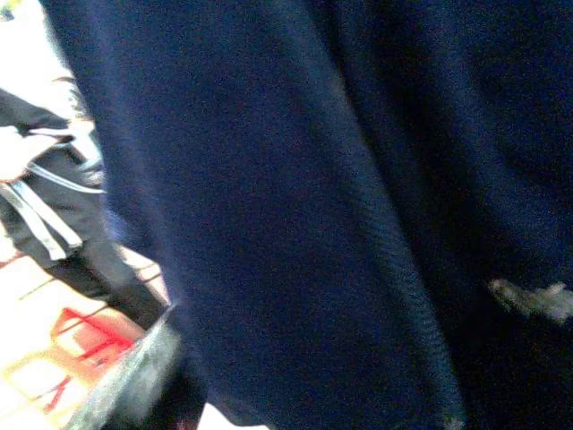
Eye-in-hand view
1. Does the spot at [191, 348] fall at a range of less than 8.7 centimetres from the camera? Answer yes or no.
Yes.
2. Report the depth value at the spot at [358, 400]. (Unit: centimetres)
6.2 centimetres.
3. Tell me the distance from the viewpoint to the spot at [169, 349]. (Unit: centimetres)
6.6 centimetres.
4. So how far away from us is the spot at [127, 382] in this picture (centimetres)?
6.2 centimetres.
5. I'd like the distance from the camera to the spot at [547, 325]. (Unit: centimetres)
6.7 centimetres.
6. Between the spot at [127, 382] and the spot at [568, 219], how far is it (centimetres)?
8.0 centimetres.
